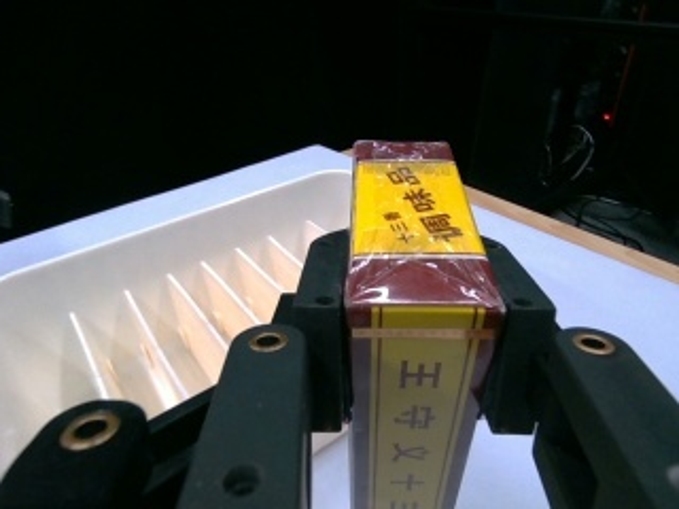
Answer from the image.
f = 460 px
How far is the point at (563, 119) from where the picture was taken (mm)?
1679 mm
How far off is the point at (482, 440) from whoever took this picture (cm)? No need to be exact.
25 cm
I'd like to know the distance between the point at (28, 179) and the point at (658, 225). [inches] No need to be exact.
78 in
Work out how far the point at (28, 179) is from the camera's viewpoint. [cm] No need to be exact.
104 cm
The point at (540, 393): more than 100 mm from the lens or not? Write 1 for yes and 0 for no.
0
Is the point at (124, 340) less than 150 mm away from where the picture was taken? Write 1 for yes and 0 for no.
0
